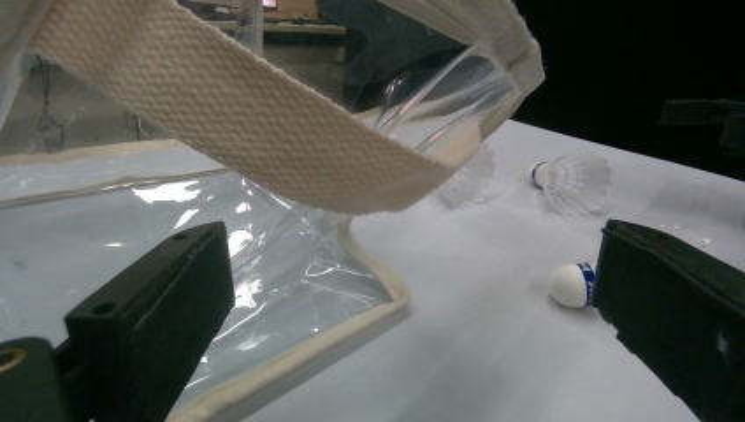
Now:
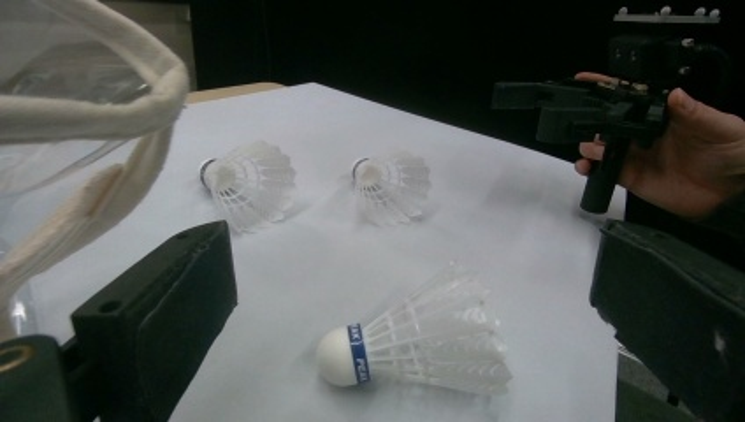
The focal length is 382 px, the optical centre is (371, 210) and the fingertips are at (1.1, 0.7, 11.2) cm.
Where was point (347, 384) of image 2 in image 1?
[575, 305]
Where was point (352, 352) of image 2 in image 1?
[584, 276]
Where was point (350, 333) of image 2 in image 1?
[580, 266]
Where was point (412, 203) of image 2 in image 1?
[590, 199]
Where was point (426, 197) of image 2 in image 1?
[605, 195]
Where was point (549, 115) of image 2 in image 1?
[736, 120]
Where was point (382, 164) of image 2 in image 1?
[560, 166]
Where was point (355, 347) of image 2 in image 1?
[587, 272]
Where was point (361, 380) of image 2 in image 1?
[587, 302]
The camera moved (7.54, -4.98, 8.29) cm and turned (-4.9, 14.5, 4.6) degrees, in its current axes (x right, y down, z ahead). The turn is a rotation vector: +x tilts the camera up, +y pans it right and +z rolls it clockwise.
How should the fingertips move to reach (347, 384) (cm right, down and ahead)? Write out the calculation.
Match in image 1: (575, 305)
Lens distortion: small
With the camera's turn undone = (575, 305) rotated by (4.9, -14.5, -4.6) degrees = (466, 253)
Disparity in y = 253 − 384 = -131 px
Pixels from centre = 253 − 210 = 43 px
Depth = (focal length × move down − pixels from centre × move ahead) ÷ disparity = (382 × (-4.98) − 43 × 8.29) ÷ (-131) = (-1902.36 − 356.47) ÷ (-131) = -2258.83 ÷ (-131) = 17.2 cm
Right of the camera = (x − centre x) × depth ÷ focal length = (347 − 371) × 17.2 ÷ 382 = -1.1 cm
Down from the camera = (y − centre y) × depth ÷ focal length = (384 − 210) × 17.2 ÷ 382 = 7.8 cm
From the fingertips = (right, down, depth) − fingertips = (-1.1, 7.8, 17.2) − (1.1, 0.7, 11.2) = (-2.2, 7.1, 6.0) cm
Would the fingertips close on that exact spot? no
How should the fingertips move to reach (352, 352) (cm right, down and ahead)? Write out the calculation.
Match in image 1: (584, 276)
Lens distortion: small
With the camera's turn undone = (584, 276) rotated by (4.9, -14.5, -4.6) degrees = (472, 226)
Disparity in y = 226 − 352 = -126 px
Pixels from centre = 226 − 210 = 16 px
Depth = (focal length × move down − pixels from centre × move ahead) ÷ disparity = (382 × (-4.98) − 16 × 8.29) ÷ (-126) = (-1902.36 − 132.64) ÷ (-126) = -2035 ÷ (-126) = 16.2 cm
Right of the camera = (x − centre x) × depth ÷ focal length = (352 − 371) × 16.2 ÷ 382 = -0.8 cm
Down from the camera = (y − centre y) × depth ÷ focal length = (352 − 210) × 16.2 ÷ 382 = 6.0 cm
From the fingertips = (right, down, depth) − fingertips = (-0.8, 6.0, 16.2) − (1.1, 0.7, 11.2) = (-1.9, 5.3, 5.0) cm
Would the fingertips close on that exact spot? no
